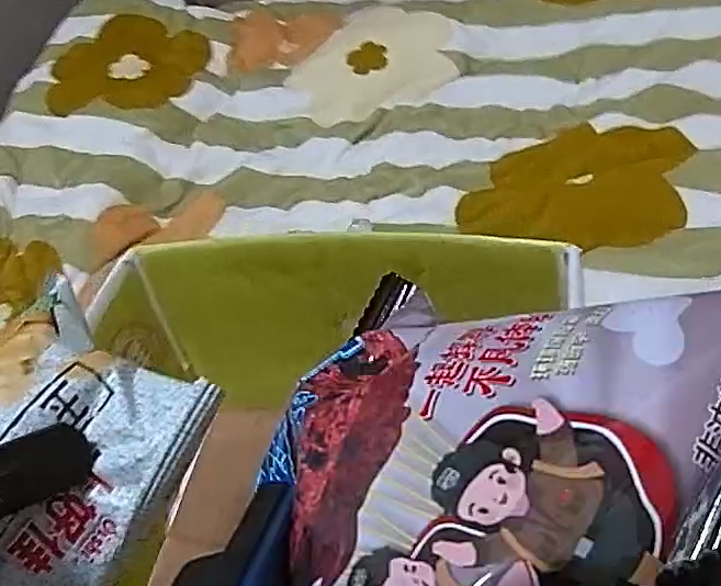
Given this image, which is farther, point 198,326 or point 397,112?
point 397,112

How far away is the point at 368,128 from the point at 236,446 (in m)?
0.59

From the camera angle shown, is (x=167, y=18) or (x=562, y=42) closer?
(x=562, y=42)

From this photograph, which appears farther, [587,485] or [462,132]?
[462,132]

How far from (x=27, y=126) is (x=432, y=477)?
3.624ft

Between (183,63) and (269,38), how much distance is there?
15.5 centimetres

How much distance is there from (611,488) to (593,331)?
0.086ft

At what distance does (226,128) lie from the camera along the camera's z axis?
0.97 metres

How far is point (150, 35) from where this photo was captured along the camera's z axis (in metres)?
1.10

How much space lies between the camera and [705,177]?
2.093 ft

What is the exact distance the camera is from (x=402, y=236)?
0.980 ft

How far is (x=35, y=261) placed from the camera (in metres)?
0.85

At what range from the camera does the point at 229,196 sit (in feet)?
2.85

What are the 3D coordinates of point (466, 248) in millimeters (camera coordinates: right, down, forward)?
(45, -19, 284)

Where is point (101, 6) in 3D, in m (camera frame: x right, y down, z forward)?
(-0.510, -0.543, 1.138)

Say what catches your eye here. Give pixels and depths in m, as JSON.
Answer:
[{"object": "green box", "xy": [266, 290], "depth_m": 0.341}, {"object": "striped flowered quilt", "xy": [573, 103], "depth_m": 0.791}]

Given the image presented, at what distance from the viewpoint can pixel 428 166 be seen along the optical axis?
0.79 m

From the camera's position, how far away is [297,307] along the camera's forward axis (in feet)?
1.12
